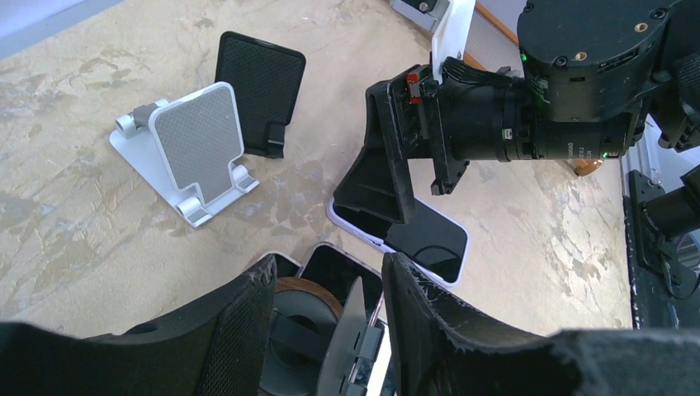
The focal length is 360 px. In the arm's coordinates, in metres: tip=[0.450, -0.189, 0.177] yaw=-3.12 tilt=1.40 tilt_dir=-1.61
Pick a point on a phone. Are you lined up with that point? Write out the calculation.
Phone: pixel (331, 268)
Going straight down, the gripper lands at: (275, 335)
Gap right in the image ≈ 0.037 m
Gap up in the image ≈ 0.052 m
Image right, in the arm's axes = (cos(yaw), sin(yaw)) = (cos(-3.12), sin(-3.12)) = (-1.000, -0.022)
Image up, in the arm's axes = (-sin(yaw), cos(yaw)) = (0.022, -1.000)
Move = gap right × image right + gap up × image up = 0.037 × (-1.000, -0.022) + 0.052 × (0.022, -1.000) = (-0.036, -0.053) m
New position = tip + move = (0.450, -0.189) + (-0.036, -0.053) = (0.414, -0.242) m
Length of the move = √((-0.036)² + (-0.053)²) = 0.064 m
Lined up (within 0.02 m)? 0.064 ≥ 0.02, so no
